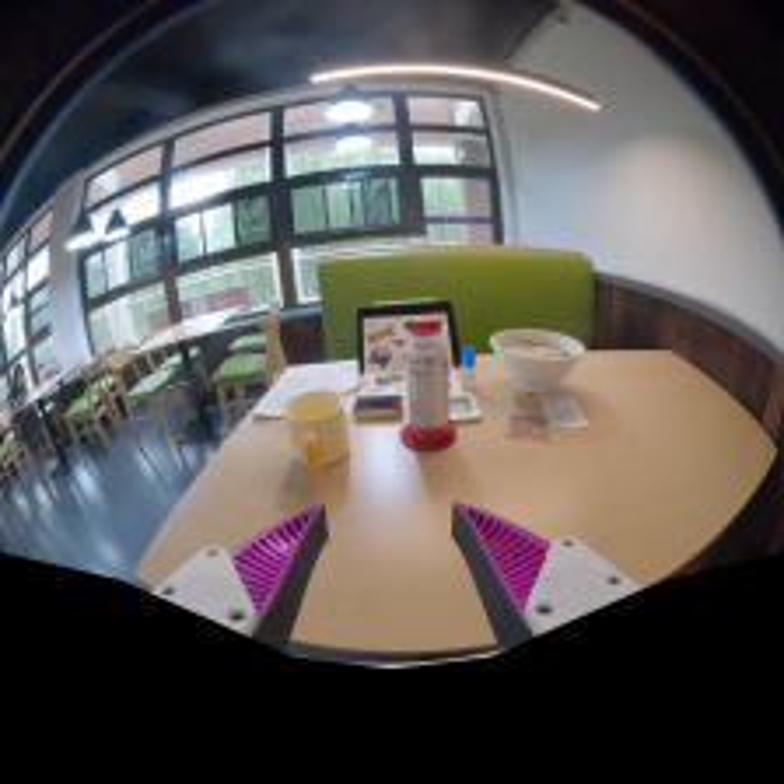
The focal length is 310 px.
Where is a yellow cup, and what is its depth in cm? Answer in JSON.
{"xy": [320, 428], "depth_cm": 39.2}
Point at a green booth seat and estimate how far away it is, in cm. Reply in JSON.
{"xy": [456, 288], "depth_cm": 120.7}
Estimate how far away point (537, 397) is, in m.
0.555
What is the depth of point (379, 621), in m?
0.206
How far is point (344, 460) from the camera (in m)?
0.428
